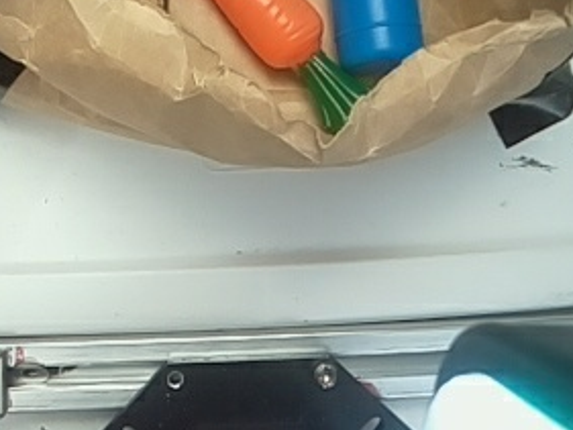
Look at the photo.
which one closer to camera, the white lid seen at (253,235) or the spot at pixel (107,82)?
spot at pixel (107,82)
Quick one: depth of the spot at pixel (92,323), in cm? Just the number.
27.7
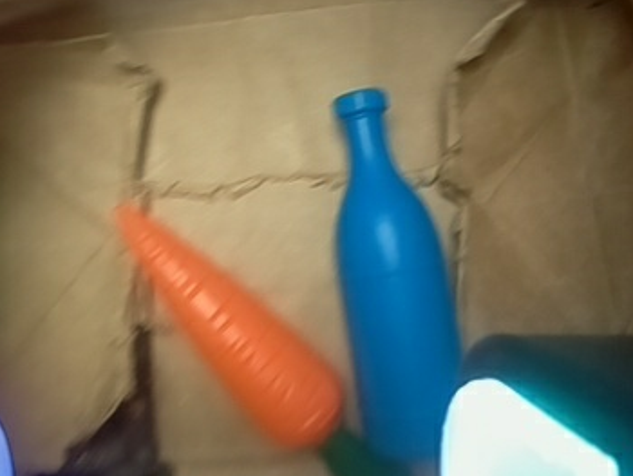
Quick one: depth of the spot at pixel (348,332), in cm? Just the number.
20.7
